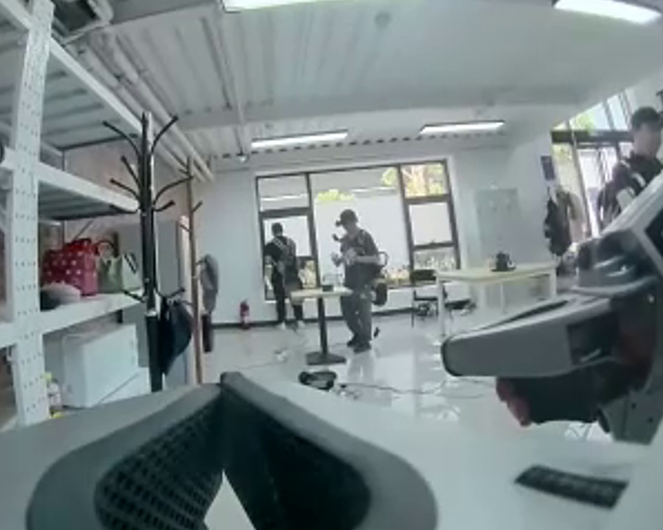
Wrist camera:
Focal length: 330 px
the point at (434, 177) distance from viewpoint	19.7 ft
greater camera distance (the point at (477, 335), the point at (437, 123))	the point at (437, 123)
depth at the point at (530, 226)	19.7 ft
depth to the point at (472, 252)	19.7 ft
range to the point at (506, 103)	13.7 ft
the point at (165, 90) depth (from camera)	8.9 ft
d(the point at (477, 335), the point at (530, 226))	22.3 ft
